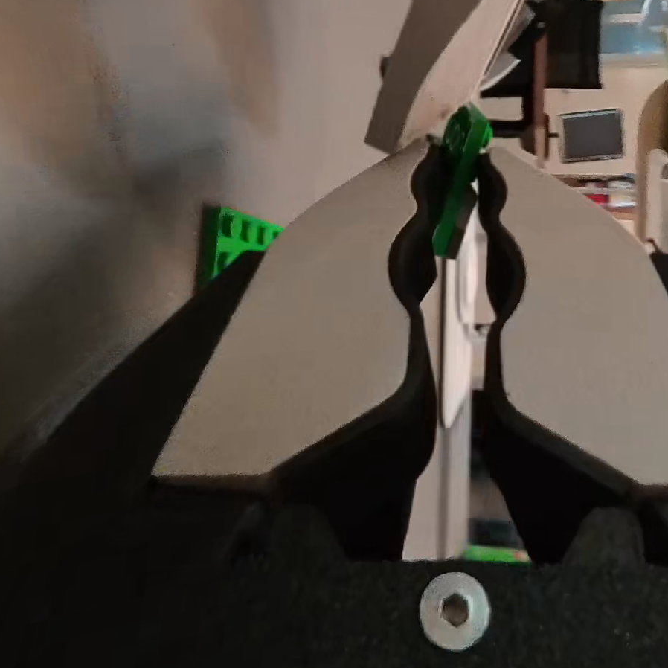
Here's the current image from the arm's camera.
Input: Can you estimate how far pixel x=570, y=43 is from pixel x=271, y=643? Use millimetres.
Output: They're about 2960 millimeters apart.
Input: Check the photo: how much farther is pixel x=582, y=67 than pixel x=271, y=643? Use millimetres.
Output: 2409 millimeters more distance.
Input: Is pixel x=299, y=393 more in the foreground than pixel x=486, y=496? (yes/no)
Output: Yes.
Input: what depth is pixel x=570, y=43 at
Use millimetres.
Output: Depth: 2426 millimeters.
